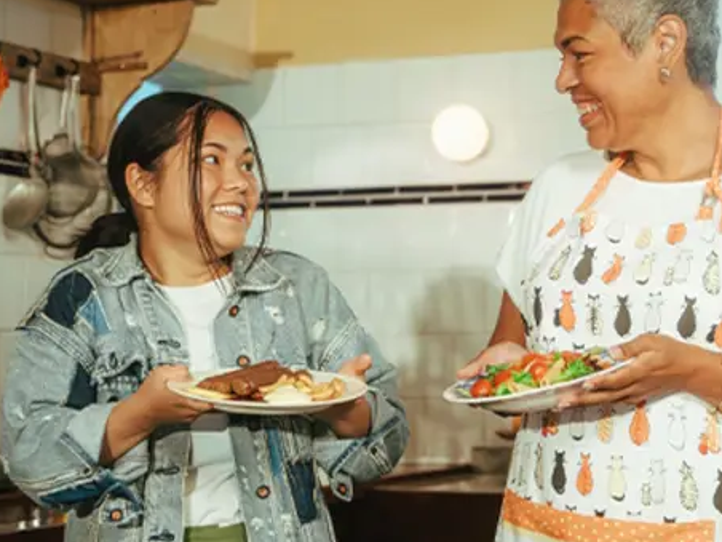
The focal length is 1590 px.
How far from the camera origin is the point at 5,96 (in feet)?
12.3

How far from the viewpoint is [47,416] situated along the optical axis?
85.7 inches

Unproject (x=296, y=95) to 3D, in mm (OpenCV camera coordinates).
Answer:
(-191, -518, 4700)

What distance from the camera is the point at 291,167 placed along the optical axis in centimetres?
468

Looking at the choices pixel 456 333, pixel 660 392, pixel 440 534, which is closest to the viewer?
pixel 660 392

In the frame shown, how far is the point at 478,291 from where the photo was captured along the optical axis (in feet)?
14.4

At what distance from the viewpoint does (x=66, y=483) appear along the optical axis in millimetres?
2161

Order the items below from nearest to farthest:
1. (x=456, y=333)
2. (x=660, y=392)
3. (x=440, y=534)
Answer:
(x=660, y=392) → (x=440, y=534) → (x=456, y=333)

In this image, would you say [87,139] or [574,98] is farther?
[87,139]

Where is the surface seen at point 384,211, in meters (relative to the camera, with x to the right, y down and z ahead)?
(0.07, -0.17, 4.54)

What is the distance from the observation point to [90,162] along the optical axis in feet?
12.6

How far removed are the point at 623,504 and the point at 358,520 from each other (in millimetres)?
1686

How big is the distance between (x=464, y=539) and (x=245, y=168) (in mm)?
1537

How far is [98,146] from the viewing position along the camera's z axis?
3998mm

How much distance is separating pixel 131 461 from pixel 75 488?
82 mm

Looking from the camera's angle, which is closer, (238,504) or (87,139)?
(238,504)

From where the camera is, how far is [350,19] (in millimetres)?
4658

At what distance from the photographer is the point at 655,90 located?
2221mm

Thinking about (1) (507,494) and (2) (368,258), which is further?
(2) (368,258)

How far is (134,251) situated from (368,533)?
1.56 metres

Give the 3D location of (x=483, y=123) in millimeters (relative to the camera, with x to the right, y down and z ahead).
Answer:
(338, -407, 4390)

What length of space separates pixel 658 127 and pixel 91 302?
33.1 inches

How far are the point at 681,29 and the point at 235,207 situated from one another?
68 centimetres
